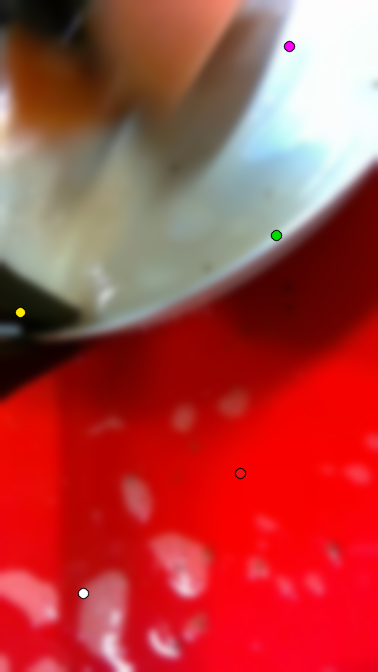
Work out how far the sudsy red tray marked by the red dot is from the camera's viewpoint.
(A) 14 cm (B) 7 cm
(B) 7 cm
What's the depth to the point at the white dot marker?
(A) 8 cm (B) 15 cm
(A) 8 cm
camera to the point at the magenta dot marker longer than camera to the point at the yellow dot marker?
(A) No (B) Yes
(B) Yes
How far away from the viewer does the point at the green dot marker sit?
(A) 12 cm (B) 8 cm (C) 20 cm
(B) 8 cm
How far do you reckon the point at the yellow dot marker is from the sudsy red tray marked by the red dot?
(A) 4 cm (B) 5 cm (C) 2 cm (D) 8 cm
(B) 5 cm
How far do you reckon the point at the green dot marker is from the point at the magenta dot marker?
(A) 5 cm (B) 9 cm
(A) 5 cm
